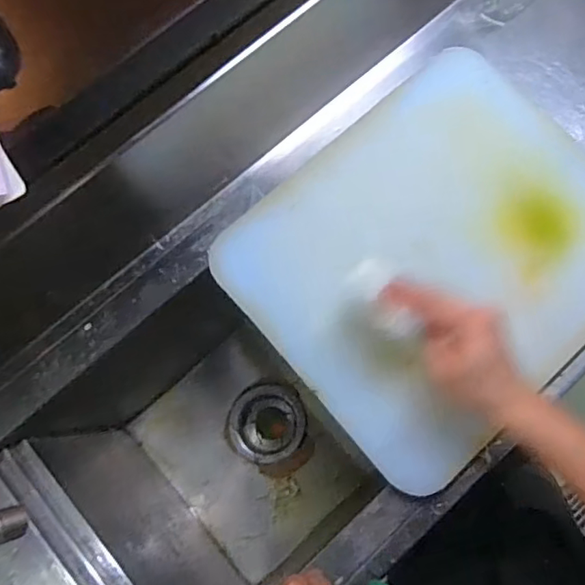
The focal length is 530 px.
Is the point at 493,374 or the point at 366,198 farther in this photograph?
the point at 366,198

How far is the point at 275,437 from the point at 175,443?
145 mm

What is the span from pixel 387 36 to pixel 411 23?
3.4 cm

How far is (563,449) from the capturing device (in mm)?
375

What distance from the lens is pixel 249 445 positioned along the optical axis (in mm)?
831

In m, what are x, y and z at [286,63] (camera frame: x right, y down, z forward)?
(-0.003, -0.255, 0.590)

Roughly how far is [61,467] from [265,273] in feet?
1.073

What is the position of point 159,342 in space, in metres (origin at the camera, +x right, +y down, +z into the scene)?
(-0.174, 0.066, 0.788)

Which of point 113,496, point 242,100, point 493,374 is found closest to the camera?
point 493,374

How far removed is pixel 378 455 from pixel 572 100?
1.521ft

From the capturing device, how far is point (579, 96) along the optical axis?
0.569 m

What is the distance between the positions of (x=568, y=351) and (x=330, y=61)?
0.420m

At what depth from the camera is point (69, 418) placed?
2.331 feet

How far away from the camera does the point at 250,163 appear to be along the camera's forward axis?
629 millimetres

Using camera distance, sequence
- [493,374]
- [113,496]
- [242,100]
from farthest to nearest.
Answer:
[113,496] > [242,100] > [493,374]

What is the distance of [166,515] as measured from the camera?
753mm

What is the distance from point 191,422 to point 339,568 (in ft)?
1.241

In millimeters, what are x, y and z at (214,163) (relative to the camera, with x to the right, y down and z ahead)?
(-81, -145, 614)

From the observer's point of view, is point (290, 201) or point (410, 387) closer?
point (410, 387)

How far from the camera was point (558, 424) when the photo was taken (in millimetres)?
380

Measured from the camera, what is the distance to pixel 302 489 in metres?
0.792

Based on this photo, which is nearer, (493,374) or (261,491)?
(493,374)

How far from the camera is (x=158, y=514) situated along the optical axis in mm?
743
